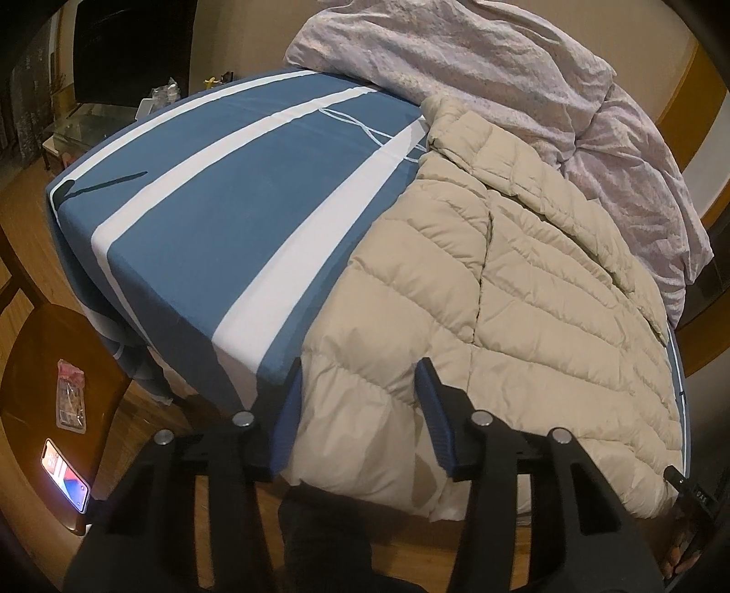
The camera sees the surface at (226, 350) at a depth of 5 inches.
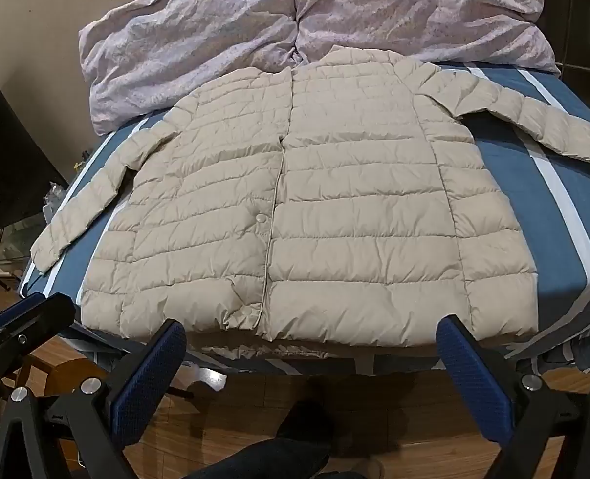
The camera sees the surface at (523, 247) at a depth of 9 inches.
